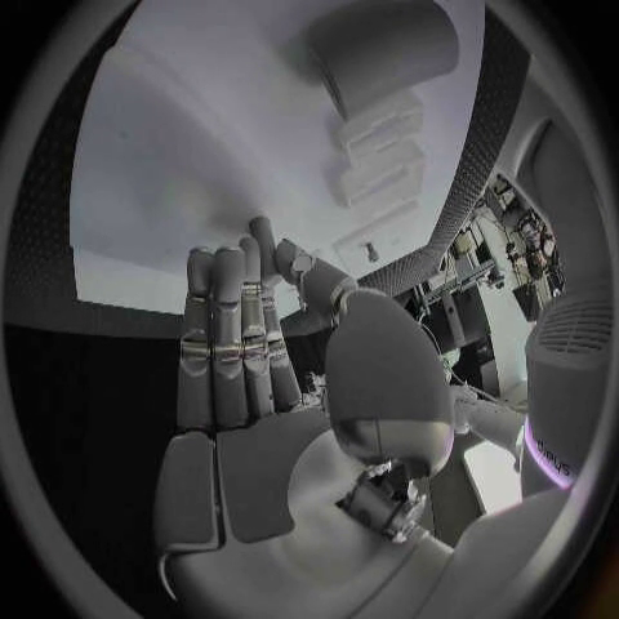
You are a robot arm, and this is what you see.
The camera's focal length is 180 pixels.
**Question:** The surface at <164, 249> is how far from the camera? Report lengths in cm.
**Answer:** The surface at <164, 249> sits about 11.1cm away.

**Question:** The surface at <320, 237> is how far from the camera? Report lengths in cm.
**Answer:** The surface at <320, 237> sits about 18.4cm away.

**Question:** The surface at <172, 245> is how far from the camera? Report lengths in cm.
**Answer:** The surface at <172, 245> sits about 11.2cm away.

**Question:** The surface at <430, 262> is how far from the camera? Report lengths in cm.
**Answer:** The surface at <430, 262> sits about 41.7cm away.

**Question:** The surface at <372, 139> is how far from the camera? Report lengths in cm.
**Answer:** The surface at <372, 139> sits about 8.9cm away.

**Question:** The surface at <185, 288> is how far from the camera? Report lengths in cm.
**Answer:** The surface at <185, 288> sits about 17.4cm away.

